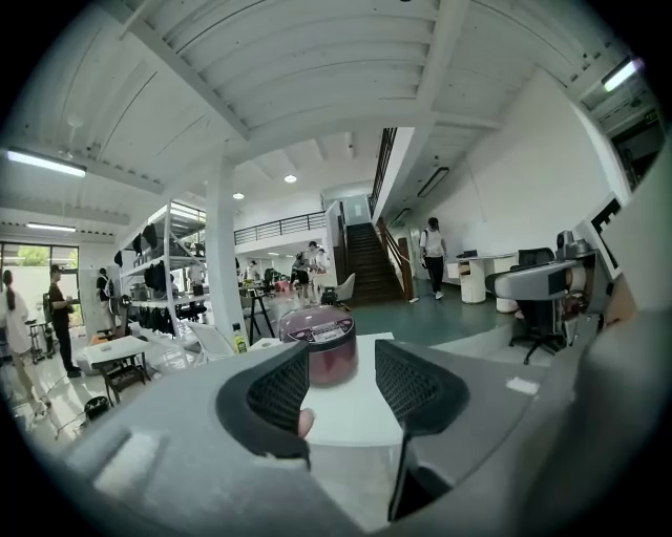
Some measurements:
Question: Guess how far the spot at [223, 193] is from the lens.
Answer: 4.8 feet.

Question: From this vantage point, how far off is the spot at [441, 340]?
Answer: 4.5 feet.

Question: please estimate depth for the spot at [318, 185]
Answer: 17.9 feet.

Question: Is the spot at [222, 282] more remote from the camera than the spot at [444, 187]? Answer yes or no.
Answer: No.

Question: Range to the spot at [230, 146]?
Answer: 4.7 feet.

